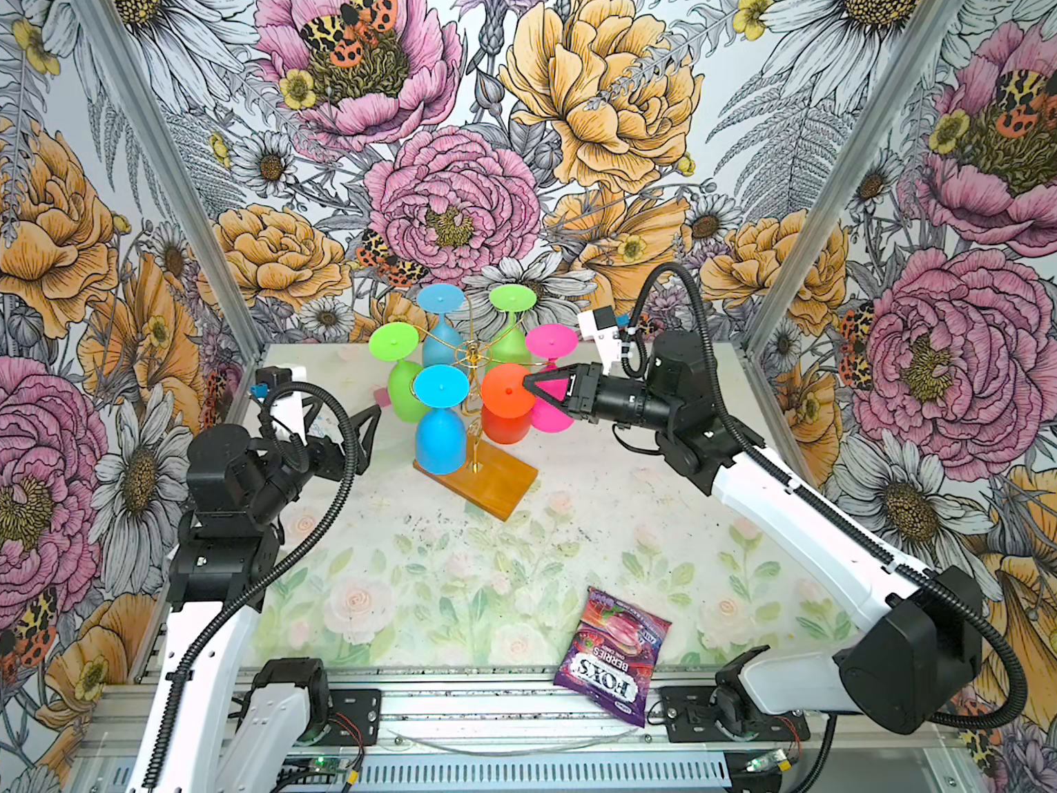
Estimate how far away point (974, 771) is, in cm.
73.0
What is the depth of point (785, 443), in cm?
111.9
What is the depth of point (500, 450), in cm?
104.3
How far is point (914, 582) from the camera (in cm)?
42.9
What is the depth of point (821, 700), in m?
0.545
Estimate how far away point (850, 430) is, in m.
0.969
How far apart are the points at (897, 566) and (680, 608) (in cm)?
47.2
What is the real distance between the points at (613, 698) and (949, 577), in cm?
48.3
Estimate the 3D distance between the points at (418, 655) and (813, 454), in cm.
87.0
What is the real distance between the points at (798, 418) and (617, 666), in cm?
68.9
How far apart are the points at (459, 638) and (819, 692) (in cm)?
48.7
